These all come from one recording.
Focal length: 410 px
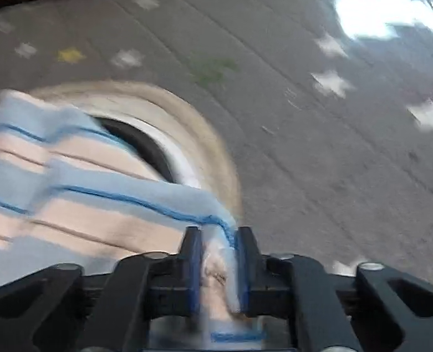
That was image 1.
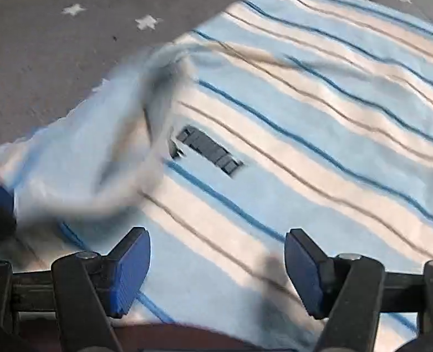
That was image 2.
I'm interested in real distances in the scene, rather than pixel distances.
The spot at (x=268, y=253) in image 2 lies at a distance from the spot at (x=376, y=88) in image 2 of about 17 cm.
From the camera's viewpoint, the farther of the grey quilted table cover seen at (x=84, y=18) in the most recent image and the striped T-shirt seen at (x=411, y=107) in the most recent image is the grey quilted table cover.
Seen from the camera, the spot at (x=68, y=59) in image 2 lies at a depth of 31 cm.
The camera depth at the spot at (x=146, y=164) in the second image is 23 cm.
